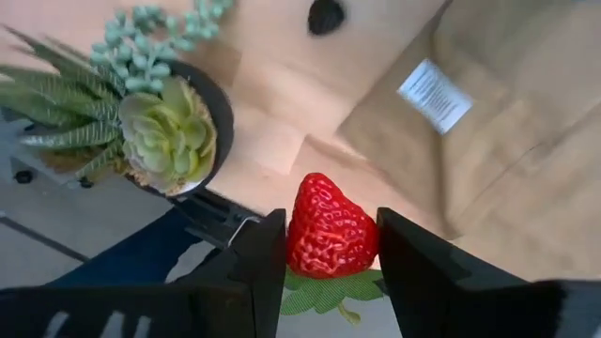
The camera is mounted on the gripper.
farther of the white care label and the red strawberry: The white care label
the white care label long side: 4.6 centimeters
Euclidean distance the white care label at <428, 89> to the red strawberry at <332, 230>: 15.5 centimeters
